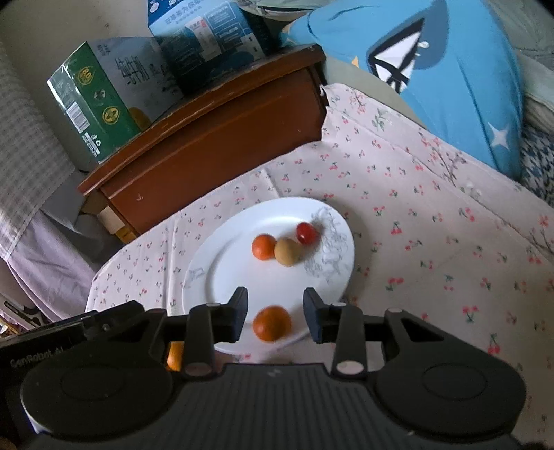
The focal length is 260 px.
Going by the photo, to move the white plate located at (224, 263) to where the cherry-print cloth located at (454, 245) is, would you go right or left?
right
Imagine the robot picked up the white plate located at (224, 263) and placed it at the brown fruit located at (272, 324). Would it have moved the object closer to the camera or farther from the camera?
closer
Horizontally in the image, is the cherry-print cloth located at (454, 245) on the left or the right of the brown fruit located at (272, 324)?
right
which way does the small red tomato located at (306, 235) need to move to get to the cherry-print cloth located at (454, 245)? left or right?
right
